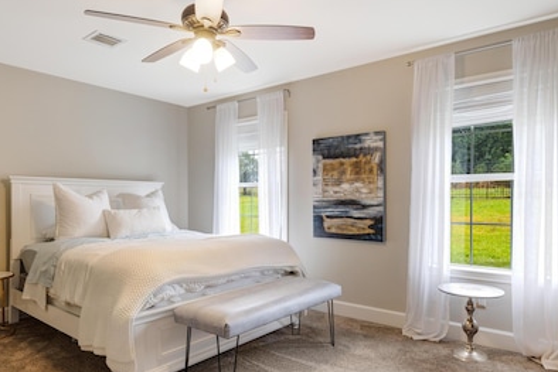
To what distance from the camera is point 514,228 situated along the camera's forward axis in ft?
9.43

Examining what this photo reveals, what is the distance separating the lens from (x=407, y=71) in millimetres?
3529

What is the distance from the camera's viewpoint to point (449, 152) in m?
3.17

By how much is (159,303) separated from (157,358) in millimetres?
349

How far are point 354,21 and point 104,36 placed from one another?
6.73 ft

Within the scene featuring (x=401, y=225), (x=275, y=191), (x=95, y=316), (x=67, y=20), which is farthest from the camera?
(x=275, y=191)

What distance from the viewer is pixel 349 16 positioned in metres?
2.86

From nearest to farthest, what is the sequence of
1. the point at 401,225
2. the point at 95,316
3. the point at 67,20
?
1. the point at 95,316
2. the point at 67,20
3. the point at 401,225

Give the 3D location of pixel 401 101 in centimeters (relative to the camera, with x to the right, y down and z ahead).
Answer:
(114, -79, 355)

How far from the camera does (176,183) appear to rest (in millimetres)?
5348

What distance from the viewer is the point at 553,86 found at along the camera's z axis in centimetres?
275

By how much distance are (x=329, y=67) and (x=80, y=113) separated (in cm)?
284

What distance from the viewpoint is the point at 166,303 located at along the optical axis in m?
2.40

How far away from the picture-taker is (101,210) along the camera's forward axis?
12.3 ft

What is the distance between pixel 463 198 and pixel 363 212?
2.97ft

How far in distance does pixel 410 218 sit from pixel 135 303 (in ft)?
7.84

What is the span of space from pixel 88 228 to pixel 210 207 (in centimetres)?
180

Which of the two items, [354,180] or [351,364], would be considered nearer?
[351,364]

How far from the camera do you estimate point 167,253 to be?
2.58m

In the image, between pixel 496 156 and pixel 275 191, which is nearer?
pixel 496 156

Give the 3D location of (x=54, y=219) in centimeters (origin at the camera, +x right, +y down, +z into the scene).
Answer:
(-229, 36, 381)

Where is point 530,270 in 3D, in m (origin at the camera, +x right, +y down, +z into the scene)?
(1.86, 0.63, 2.76)

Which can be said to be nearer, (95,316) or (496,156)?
(95,316)
